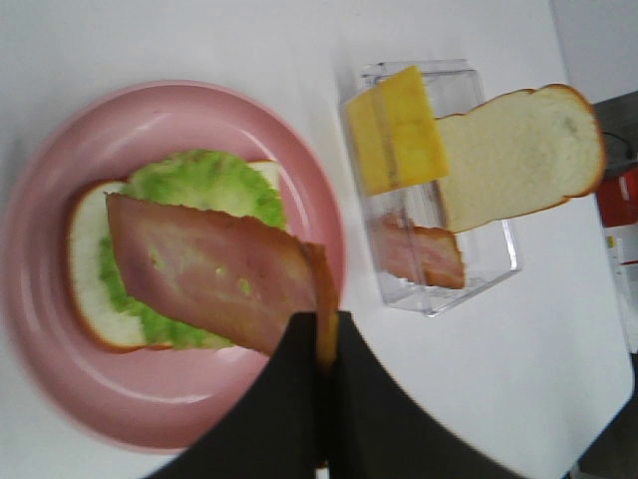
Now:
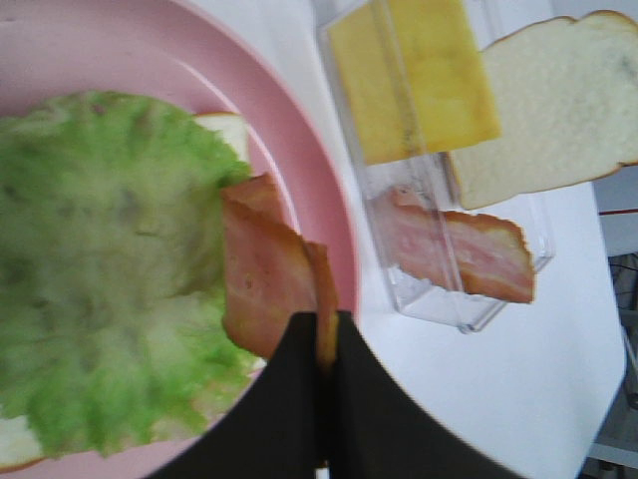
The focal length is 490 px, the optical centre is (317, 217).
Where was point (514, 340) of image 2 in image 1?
[505, 343]
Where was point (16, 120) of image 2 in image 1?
[155, 165]
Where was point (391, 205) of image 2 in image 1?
[382, 224]
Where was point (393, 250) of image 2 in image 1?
[384, 259]
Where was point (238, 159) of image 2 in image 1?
[271, 187]
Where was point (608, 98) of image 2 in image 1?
[554, 149]
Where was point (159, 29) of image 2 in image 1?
[229, 112]
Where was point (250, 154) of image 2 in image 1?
[280, 185]
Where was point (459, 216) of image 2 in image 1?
[420, 229]
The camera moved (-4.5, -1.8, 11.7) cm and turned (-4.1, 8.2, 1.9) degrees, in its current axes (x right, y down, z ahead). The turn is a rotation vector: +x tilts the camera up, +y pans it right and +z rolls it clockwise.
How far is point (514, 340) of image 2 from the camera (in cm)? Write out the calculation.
In image 1: (505, 343)
Lens distortion: small
Without the rotation = (505, 343) rotated by (4.1, -8.2, -1.9) degrees = (429, 297)
Disparity in x = 429 − 514 = -85 px
Pixels from centre = 429 − 317 = 112 px
Depth = (focal length × move right − pixels from centre × move ahead) ÷ disparity = (490 × (-4.5) − 112 × 11.7) ÷ (-85) = (-2205 − 1310.4) ÷ (-85) = -3515.4 ÷ (-85) = 41.4 cm
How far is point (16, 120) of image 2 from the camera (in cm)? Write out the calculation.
In image 1: (155, 165)
Lens distortion: small
Without the rotation = (155, 165) rotated by (4.1, -8.2, -1.9) degrees = (68, 132)
Disparity in x = 68 − 16 = 52 px
Pixels from centre = 68 − 317 = -249 px
Depth = (focal length × move right − pixels from centre × move ahead) ÷ disparity = (490 × (-4.5) − (-249) × 11.7) ÷ 52 = (-2205 − (-2913.3)) ÷ 52 = 708.3 ÷ 52 = 13.6 cm
